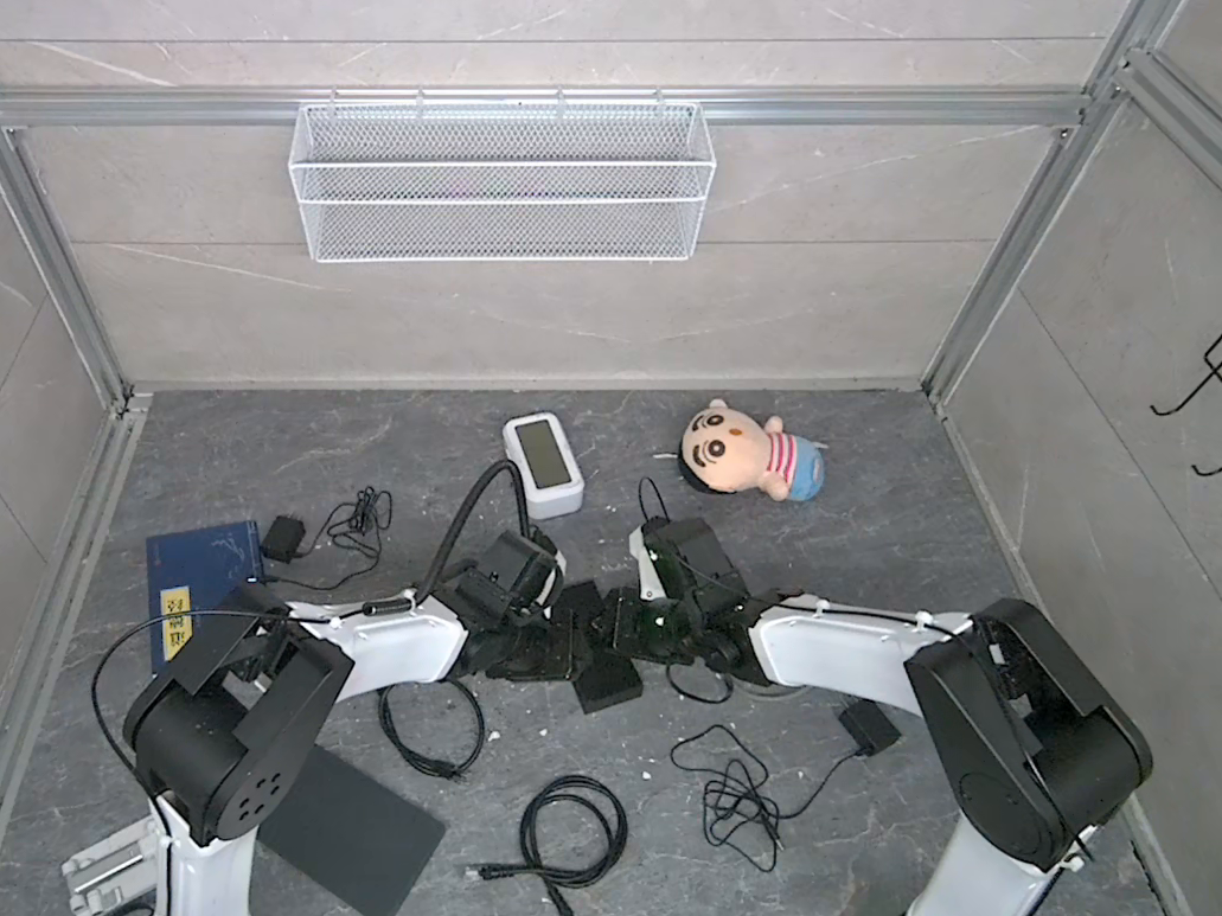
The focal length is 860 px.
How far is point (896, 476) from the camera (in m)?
1.145
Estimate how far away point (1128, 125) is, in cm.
92.3
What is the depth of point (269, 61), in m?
0.914
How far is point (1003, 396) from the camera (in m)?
1.149
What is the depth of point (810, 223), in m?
1.077
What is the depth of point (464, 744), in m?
0.901
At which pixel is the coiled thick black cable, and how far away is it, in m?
(574, 786), 0.872 m
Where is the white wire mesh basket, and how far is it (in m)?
(360, 193), 0.904 m
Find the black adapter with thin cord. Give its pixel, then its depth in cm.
(359, 526), 107.3 cm
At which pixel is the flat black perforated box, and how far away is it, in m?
(354, 834), 0.843 m
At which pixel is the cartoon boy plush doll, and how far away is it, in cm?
(722, 449), 105.7 cm
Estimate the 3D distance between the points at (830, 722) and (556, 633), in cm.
32.2
